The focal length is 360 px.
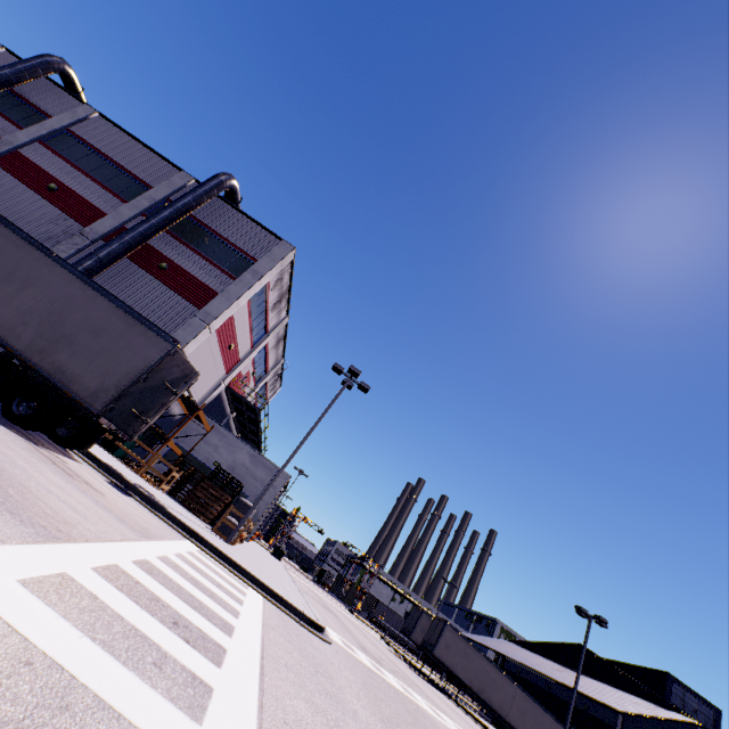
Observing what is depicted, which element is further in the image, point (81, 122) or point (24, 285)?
point (81, 122)

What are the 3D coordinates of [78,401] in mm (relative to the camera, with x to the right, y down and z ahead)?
(-7374, 953, 9383)

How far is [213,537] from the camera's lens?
14.1 meters

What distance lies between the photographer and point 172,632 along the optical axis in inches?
161

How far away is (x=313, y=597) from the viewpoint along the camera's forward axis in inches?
1132

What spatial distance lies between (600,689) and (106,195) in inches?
2015

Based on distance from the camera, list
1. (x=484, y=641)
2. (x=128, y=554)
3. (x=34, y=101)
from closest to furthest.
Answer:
(x=128, y=554), (x=34, y=101), (x=484, y=641)

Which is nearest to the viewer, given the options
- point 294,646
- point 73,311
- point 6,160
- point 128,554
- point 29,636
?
point 29,636

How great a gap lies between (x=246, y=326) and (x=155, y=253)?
261 inches

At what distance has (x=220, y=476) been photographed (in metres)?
22.1

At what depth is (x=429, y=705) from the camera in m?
15.0

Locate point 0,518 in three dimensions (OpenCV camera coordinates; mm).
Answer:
(-3740, 1586, 3746)

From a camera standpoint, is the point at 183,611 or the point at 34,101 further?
the point at 34,101

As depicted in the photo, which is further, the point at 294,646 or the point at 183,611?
the point at 294,646

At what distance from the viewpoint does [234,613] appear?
678 cm

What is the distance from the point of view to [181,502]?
2006 centimetres

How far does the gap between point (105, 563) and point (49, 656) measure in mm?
2610

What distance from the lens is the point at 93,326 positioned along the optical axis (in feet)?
34.0

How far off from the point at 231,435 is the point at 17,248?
54.6 ft

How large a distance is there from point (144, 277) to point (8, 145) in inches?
465

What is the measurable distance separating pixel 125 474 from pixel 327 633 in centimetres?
911

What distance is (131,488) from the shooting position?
1171 centimetres

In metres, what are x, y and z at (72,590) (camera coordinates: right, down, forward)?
(-2.73, 2.11, 3.40)
